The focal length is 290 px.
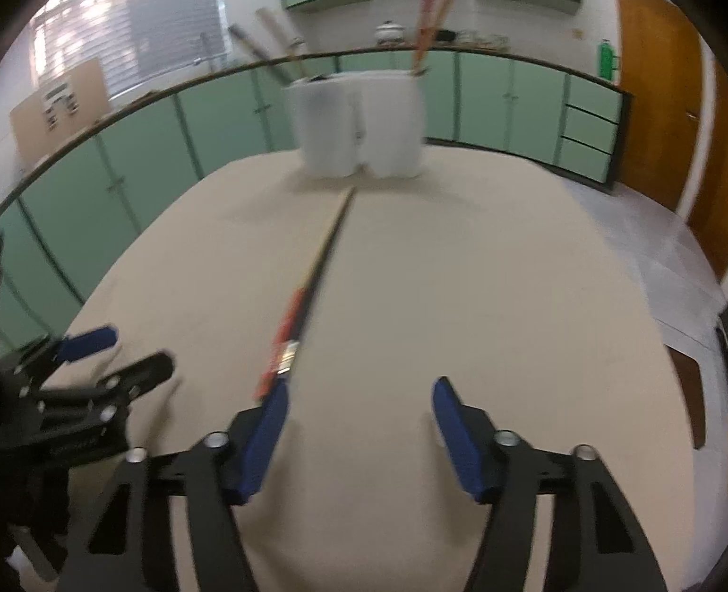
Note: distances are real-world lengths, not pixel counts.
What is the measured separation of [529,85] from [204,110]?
74.00 inches

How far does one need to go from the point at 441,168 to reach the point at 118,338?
15.72 inches

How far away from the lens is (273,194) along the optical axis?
321 mm

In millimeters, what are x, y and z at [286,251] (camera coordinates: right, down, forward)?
(-65, -38, 235)

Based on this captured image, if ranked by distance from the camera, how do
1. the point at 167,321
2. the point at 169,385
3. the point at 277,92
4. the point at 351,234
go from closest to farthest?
the point at 169,385, the point at 167,321, the point at 351,234, the point at 277,92

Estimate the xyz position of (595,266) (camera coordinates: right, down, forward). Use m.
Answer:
(0.204, -0.028, 0.194)

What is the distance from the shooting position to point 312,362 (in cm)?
15.9

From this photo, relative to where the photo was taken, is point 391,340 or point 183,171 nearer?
point 391,340

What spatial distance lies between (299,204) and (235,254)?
0.09 metres

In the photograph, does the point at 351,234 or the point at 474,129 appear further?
the point at 474,129

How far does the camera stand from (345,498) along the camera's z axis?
0.11m

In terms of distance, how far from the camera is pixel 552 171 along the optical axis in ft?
5.05

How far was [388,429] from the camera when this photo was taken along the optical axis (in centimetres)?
12.9

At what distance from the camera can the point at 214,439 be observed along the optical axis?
0.232 ft

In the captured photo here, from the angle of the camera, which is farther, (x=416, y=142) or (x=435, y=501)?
(x=416, y=142)

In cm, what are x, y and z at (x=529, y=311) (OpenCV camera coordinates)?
(11.0, 0.9, 16.9)

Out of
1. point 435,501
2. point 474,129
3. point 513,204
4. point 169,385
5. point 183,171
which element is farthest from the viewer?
point 474,129

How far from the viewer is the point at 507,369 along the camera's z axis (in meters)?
0.14

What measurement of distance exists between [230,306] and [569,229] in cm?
31.7

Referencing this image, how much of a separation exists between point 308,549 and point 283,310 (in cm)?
14.5

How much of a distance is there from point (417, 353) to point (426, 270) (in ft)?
0.23

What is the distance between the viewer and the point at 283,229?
0.26 meters

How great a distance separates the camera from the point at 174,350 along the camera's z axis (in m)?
0.17
